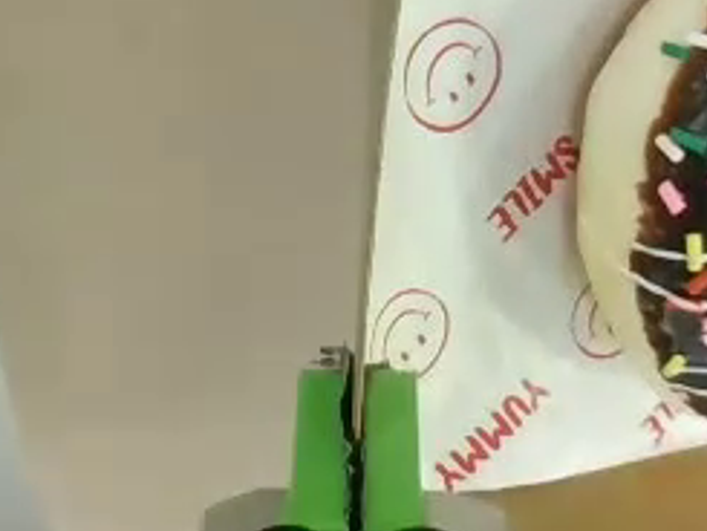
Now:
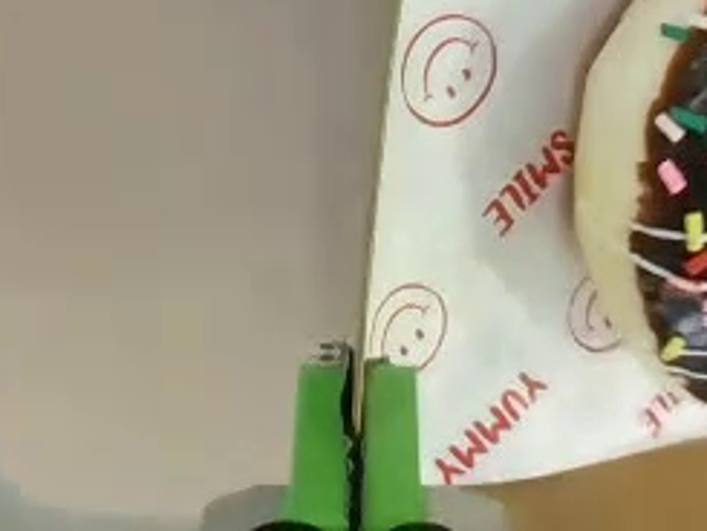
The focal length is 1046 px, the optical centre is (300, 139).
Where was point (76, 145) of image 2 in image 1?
[137, 83]
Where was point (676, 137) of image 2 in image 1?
moved
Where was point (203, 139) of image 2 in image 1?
[312, 59]
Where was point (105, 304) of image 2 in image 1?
[187, 301]
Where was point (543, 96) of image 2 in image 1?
moved
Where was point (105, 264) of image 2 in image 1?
[184, 245]
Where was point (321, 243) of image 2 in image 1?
hidden
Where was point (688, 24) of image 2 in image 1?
moved
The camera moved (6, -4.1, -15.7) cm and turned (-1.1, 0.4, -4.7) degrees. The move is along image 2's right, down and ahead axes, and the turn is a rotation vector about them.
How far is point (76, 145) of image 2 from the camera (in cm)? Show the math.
Same point in image 1: (137, 83)
Lens distortion: small
With the camera's turn undone = (137, 83) rotated by (1.1, -0.4, 4.7) degrees = (135, 49)
Disparity in y = 49 - 145 = -96 px
Pixels from centre = 49 - 139 = -90 px
Depth = (focal length × move down - pixels from centre × move ahead) / disparity = (1046 × (-4.1) - (-90) × (-15.7)) / (-96) = (-4288.6 - 1413) / (-96) = -5701.6 / (-96) = 59.4 cm
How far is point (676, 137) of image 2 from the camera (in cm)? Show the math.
Same point in image 1: it moved, so can't triangulate
Depth ≈ 14.1 cm
